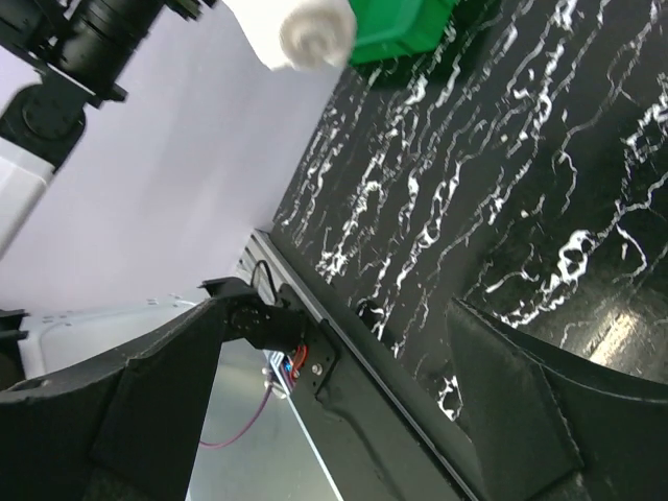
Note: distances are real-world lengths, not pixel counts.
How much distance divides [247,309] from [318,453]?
0.199 m

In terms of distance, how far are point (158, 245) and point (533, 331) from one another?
66.4cm

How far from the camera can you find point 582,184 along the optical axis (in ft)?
1.109

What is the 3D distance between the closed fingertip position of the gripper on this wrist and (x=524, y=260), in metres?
0.270

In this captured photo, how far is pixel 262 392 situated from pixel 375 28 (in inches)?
24.33

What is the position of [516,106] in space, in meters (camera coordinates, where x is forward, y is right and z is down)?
(0.413, 0.181, -0.151)

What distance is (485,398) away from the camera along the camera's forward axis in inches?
4.40

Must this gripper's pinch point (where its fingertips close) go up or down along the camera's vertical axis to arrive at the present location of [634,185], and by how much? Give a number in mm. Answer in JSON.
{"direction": "up", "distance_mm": 72}

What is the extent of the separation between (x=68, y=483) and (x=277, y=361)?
0.586 meters

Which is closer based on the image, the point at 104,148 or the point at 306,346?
the point at 306,346

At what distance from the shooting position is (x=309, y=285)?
0.628 meters

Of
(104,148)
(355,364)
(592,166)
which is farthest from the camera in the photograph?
(104,148)

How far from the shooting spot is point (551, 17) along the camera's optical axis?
40.8cm

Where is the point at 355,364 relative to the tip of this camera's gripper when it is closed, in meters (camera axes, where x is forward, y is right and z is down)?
(0.346, 0.023, 0.114)

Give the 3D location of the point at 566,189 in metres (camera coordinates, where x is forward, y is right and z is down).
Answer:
(0.348, 0.196, -0.056)

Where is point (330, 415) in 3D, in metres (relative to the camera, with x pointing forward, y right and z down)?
(0.502, -0.010, 0.198)

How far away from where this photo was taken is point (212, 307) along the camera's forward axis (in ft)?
0.452

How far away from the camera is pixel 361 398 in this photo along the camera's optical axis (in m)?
0.471

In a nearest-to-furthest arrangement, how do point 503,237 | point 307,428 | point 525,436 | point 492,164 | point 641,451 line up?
point 641,451 < point 525,436 < point 503,237 < point 492,164 < point 307,428

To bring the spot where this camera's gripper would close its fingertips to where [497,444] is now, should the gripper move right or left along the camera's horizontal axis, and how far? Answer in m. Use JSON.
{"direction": "right", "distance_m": 0.043}

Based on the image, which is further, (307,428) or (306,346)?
(306,346)

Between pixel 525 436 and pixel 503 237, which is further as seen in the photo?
pixel 503 237

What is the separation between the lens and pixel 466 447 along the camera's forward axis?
35.9 cm

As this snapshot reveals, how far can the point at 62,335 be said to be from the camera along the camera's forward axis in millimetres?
400

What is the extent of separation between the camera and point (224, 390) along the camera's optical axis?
0.752 m

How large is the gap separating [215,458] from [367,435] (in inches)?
15.53

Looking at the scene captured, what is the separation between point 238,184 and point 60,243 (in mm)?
320
